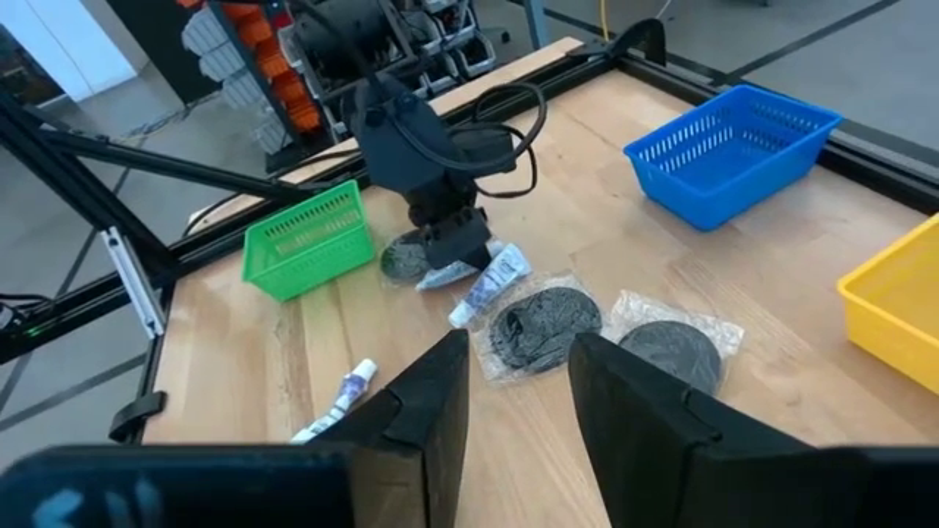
the dark disc at (669, 343) along-axis offset from the fingertips - 22.7 centimeters
required lateral move for the dark disc at (669, 343) - right
